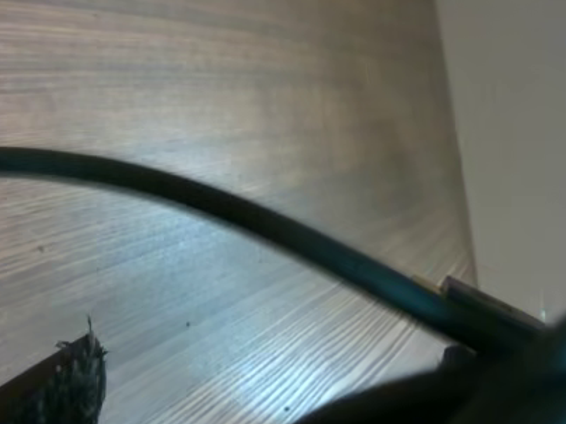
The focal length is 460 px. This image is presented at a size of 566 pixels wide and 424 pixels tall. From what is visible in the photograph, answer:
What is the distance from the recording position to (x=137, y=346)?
307 millimetres

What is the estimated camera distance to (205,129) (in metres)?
0.368

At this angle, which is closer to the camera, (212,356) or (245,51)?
(212,356)

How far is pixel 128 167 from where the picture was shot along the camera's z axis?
30.6cm

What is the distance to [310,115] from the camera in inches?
19.21

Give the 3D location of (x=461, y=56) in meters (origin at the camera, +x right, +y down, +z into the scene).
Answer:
(0.329, -0.287, 0.833)

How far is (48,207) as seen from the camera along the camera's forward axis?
10.51 inches

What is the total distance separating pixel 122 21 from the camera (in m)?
0.314

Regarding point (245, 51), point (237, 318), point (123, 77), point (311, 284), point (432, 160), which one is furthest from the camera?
point (432, 160)

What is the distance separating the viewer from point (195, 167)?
357mm

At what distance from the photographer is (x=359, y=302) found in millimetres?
540

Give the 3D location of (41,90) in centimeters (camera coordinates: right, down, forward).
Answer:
(-14.5, -7.3, 26.7)

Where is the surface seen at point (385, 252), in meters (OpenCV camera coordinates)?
(0.135, 0.053, 0.602)

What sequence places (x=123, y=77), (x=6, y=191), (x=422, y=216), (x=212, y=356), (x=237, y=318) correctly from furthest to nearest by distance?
(x=422, y=216)
(x=237, y=318)
(x=212, y=356)
(x=123, y=77)
(x=6, y=191)

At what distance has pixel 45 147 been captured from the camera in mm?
267

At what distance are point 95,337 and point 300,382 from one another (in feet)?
0.739

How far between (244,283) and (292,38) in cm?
26.0

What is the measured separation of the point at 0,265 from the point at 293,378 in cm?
28.2

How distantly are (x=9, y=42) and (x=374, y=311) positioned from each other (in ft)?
1.547

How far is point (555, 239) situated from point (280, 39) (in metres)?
0.636

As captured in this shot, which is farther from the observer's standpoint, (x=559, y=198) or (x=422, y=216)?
(x=559, y=198)

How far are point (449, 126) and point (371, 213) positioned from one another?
36.2cm

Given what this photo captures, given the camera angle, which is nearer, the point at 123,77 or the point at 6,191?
the point at 6,191
